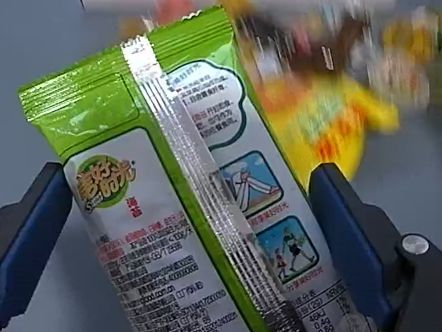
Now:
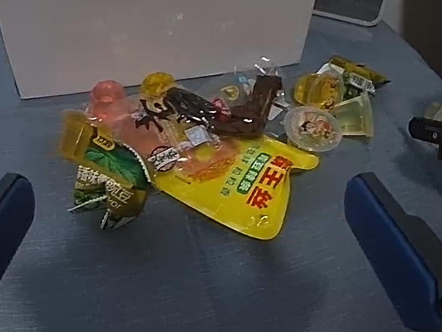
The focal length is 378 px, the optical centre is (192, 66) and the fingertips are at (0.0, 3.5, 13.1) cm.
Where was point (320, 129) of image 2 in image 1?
[406, 81]
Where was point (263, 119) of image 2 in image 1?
[344, 57]
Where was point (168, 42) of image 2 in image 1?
out of view
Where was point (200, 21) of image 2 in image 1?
out of view
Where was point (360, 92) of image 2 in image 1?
out of view
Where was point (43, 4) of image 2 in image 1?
out of view
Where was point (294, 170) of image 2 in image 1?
[371, 123]
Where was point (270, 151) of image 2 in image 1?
[346, 97]
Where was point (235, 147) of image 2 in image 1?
[307, 84]
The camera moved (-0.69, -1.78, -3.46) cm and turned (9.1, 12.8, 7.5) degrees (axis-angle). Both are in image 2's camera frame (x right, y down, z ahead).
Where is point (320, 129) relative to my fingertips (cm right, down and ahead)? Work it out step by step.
Match in image 1: (406, 81)
Lens distortion: too large to triangulate
Depth by eye ≈ 27.7 cm
Right of the camera ≈ 9.9 cm
Down from the camera ≈ 4.8 cm
From the fingertips = (right, down, depth) - fingertips = (9.9, 4.8, 27.7) - (0.0, 3.5, 13.1) = (9.9, 1.3, 14.6) cm
Between the fingers? no
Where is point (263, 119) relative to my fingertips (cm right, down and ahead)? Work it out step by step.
Match in image 1: (344, 57)
Lens distortion: too large to triangulate
Depth by eye ≈ 29.8 cm
Right of the camera ≈ 5.7 cm
Down from the camera ≈ 4.3 cm
From the fingertips = (right, down, depth) - fingertips = (5.7, 4.3, 29.8) - (0.0, 3.5, 13.1) = (5.7, 0.8, 16.7) cm
Between the fingers? no
